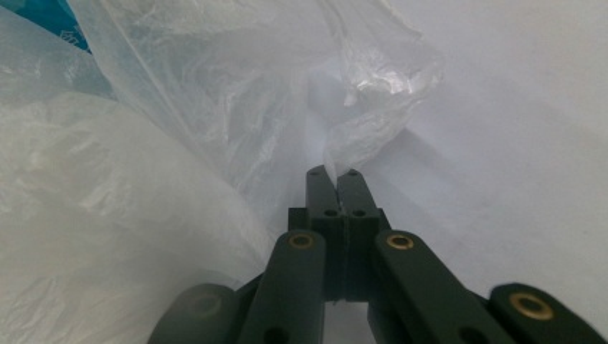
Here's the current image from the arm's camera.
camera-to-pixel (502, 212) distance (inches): 4.5
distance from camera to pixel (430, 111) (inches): 5.2
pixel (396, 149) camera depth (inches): 4.8
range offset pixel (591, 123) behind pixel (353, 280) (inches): 1.9
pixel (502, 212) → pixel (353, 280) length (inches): 2.8
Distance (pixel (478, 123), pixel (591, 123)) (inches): 1.8
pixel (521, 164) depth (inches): 4.8
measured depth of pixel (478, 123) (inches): 5.1
